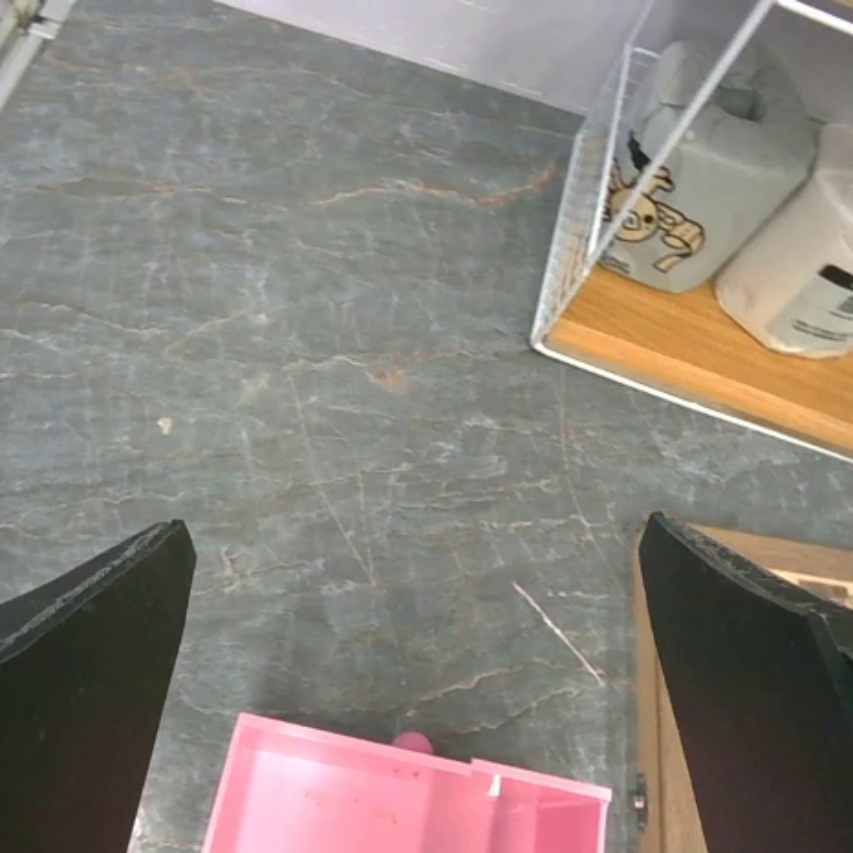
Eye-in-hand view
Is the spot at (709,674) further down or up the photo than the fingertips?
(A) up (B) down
B
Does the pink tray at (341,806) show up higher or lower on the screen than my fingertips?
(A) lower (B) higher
A
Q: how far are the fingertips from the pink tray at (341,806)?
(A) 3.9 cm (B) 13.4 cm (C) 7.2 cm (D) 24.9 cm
D
